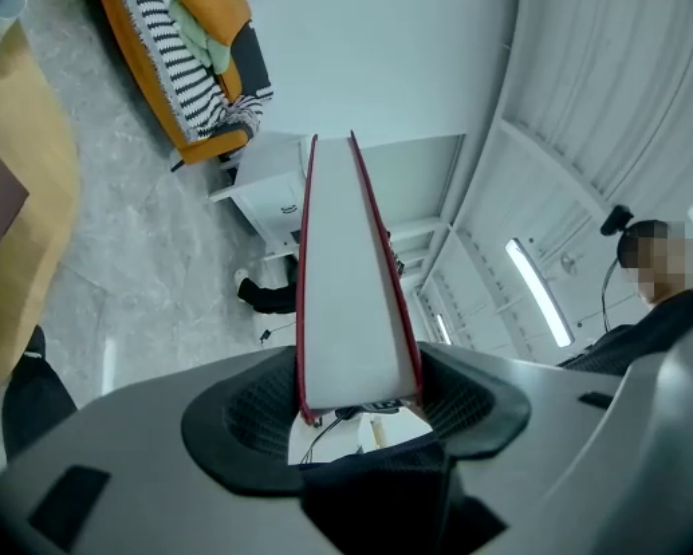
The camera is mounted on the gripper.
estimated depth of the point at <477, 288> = 3.00 m
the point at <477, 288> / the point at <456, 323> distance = 1.22 m
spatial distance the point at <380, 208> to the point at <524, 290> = 2.22 m
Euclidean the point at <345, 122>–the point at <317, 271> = 1.84 m
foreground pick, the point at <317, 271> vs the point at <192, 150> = the point at <317, 271>
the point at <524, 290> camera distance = 2.01 m
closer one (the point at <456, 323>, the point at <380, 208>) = the point at <380, 208>
